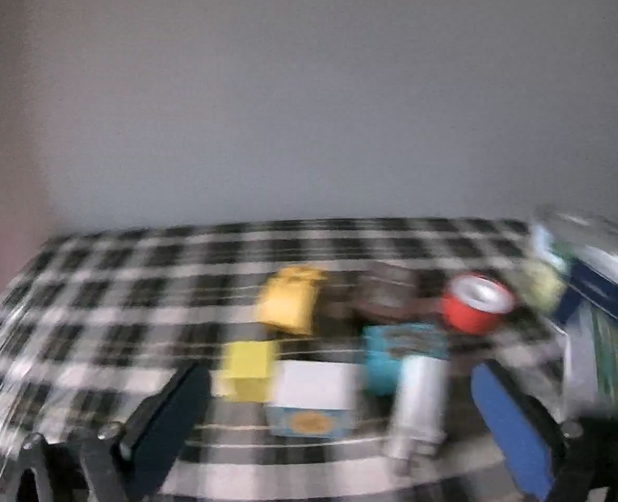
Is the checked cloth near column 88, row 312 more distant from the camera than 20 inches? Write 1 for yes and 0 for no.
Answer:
0
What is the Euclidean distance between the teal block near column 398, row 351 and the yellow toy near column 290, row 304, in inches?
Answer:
My estimate is 2.9 inches.
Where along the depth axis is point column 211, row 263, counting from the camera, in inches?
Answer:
The camera is 12.5 inches from point column 211, row 263.
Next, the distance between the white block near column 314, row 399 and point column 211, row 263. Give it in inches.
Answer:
Roughly 8.2 inches.
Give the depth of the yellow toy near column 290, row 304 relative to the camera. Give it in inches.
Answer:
Roughly 8.1 inches from the viewpoint.
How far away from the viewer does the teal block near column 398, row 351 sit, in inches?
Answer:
Maybe 6.6 inches.
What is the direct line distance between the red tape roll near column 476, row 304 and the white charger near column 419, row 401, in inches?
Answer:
They're about 4.8 inches apart.
